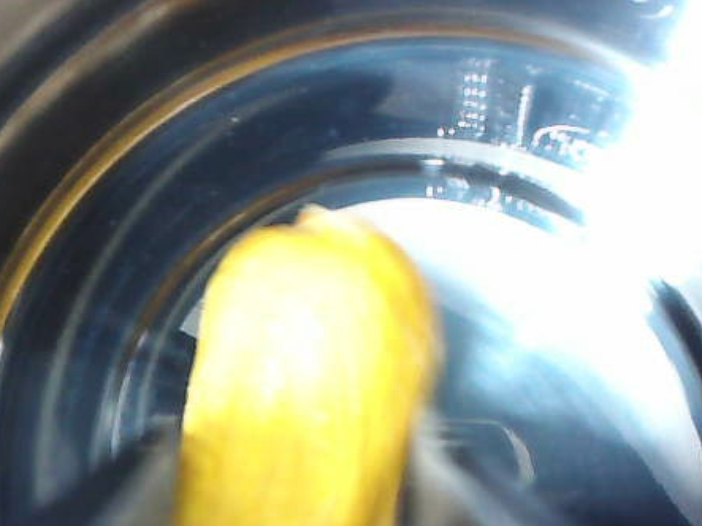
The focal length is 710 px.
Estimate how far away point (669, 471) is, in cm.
16.2
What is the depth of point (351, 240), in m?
0.125
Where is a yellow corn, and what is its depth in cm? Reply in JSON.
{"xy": [301, 333], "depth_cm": 11.9}
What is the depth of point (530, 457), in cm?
17.1
